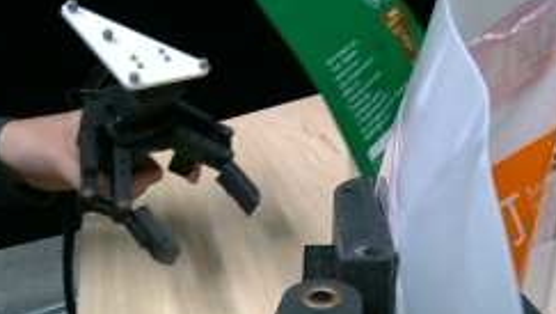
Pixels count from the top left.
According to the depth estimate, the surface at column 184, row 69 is 35.1 cm from the camera.
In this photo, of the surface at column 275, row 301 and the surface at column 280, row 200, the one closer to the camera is the surface at column 275, row 301.
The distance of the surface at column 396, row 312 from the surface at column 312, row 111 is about 55.8 cm.
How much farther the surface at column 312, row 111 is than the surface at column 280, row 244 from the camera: 21.4 cm.
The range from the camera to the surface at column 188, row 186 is 52.3 cm.
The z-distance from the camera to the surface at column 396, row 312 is 7.7 cm.
